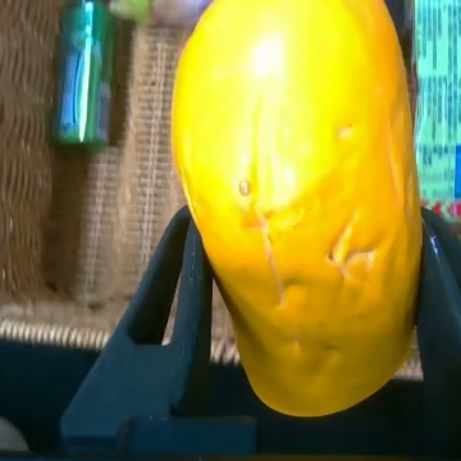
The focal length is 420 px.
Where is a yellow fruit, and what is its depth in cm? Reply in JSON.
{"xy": [293, 147], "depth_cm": 9.3}
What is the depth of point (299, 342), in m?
0.117
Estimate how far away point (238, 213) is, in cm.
10.0
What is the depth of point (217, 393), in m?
0.237
